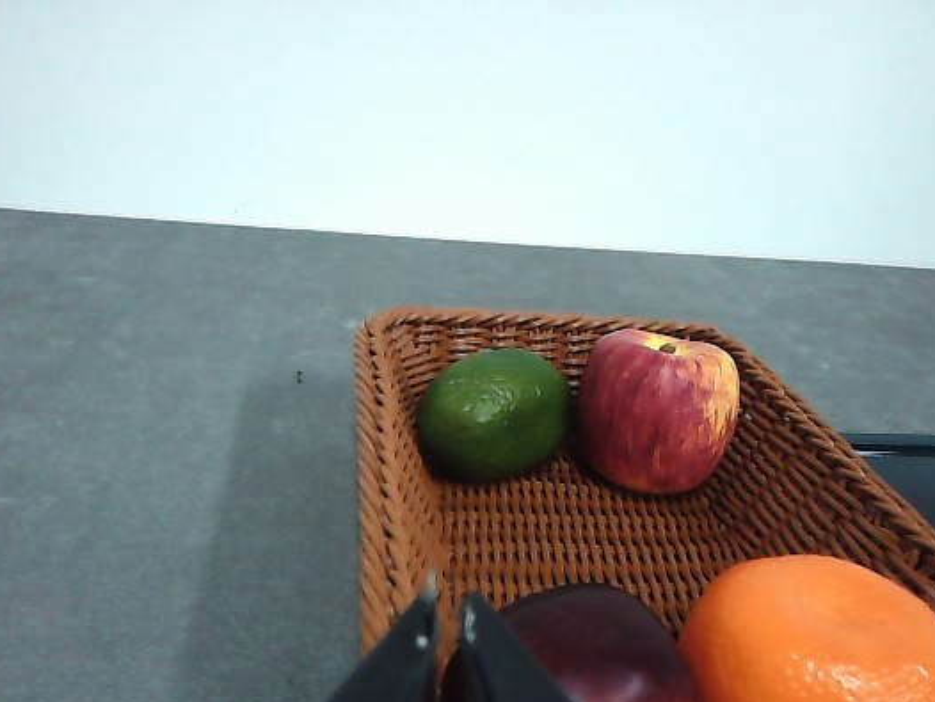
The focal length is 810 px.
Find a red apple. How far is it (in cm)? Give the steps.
Position in the image: (656, 404)
Edges: (578, 398), (733, 428)
Apparent size = sqrt((733 - 578)^2 + (428 - 398)^2) = 158 px
Actual size ≈ 6.8 cm
Depth = focal length * actual size / apparent size = 810 * 6.8 / 158 = 34.9 cm
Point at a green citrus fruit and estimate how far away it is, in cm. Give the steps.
Position in the image: (495, 416)
Edges: (418, 414), (569, 414)
Apparent size = 569 - 418 = 151 px
Actual size ≈ 7.0 cm
Depth = focal length * actual size / apparent size = 810 * 7.0 / 151 = 37.5 cm
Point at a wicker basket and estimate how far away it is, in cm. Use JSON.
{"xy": [791, 489], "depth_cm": 33.7}
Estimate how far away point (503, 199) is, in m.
0.711
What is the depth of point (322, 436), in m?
0.417
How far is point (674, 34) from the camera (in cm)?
65.4
